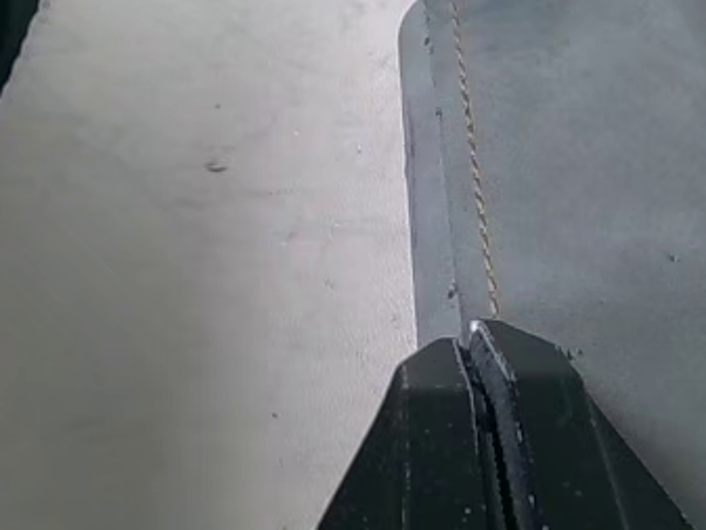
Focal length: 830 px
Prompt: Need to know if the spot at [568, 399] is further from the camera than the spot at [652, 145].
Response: no

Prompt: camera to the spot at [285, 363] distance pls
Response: 14.0 cm

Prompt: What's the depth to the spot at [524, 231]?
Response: 11.5 cm

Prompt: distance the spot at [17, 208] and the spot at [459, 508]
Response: 14.6 cm

